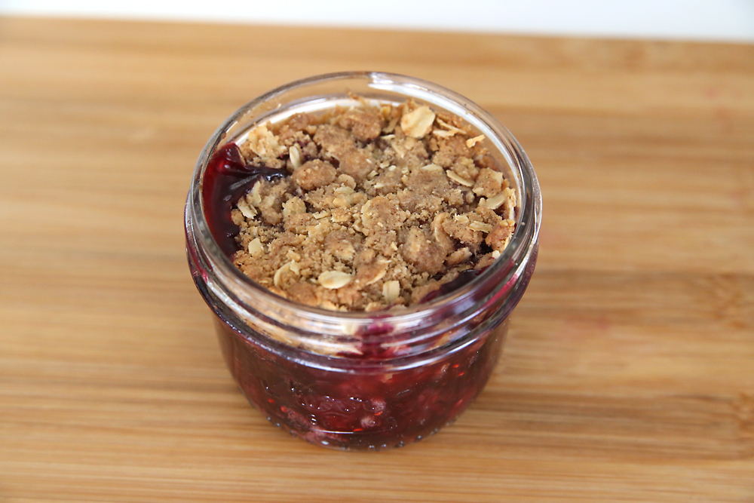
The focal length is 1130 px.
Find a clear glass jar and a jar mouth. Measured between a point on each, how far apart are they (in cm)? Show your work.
Clear glass jar: pixel (363, 347), depth ≈ 25.3 cm
Jar mouth: pixel (403, 316), depth ≈ 24.8 cm
Difference across the image ≈ 1.1 cm
Depth difference = 25.3 - 24.8 = 0.5 cm
Total distance = √(difference across the image² + depth difference²) = √(1.1² + 0.5²) = 1.2 cm
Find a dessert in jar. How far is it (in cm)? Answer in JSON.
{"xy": [360, 253], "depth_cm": 26.4}
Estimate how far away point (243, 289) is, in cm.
25.6
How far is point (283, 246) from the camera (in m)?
0.266
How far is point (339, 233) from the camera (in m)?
0.268
